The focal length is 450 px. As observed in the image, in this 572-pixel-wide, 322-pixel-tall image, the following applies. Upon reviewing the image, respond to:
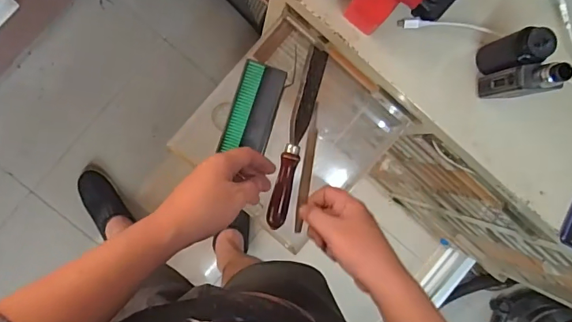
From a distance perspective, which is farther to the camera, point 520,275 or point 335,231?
point 520,275

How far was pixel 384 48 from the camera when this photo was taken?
0.542 m

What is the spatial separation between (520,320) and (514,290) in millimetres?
96

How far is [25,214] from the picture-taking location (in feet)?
4.335

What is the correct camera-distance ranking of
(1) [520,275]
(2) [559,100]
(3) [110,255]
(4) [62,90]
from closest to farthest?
(3) [110,255] → (2) [559,100] → (1) [520,275] → (4) [62,90]

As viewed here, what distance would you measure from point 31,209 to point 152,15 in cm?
67.8

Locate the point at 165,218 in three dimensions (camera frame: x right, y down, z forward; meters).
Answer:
(-0.122, 0.059, 0.455)

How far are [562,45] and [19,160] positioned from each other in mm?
1385

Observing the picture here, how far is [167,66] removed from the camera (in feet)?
4.518

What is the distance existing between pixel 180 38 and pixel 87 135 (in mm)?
405

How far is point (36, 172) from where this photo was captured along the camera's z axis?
133.9cm

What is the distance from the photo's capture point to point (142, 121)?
137.7 cm

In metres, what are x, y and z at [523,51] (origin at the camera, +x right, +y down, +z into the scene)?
(0.246, -0.114, 0.464)

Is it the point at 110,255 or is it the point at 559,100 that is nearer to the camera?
the point at 110,255

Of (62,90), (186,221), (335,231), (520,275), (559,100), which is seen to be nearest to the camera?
(186,221)

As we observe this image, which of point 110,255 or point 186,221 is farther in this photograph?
point 186,221

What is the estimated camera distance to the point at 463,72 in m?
0.552

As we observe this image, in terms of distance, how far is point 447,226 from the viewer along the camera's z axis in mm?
1025

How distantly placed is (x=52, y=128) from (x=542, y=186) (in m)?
1.290

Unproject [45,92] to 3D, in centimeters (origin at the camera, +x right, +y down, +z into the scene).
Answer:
(-71.2, -20.4, 133.1)

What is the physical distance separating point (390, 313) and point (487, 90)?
0.275 meters

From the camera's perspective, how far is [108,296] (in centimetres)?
40.5

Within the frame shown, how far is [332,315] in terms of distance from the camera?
0.636 metres
